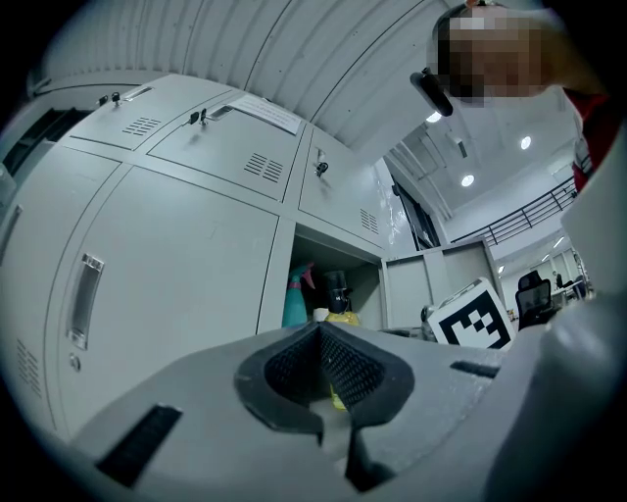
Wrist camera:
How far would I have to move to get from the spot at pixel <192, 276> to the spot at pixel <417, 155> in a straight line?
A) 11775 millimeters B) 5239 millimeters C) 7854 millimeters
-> B
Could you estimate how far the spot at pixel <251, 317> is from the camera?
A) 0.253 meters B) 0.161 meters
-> B
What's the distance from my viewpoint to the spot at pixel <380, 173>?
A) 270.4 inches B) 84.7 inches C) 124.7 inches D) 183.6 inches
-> B
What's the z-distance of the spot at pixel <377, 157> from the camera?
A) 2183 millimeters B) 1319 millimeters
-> B
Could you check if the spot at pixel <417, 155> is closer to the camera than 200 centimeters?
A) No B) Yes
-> A
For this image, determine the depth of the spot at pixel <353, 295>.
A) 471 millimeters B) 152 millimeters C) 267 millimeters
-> A
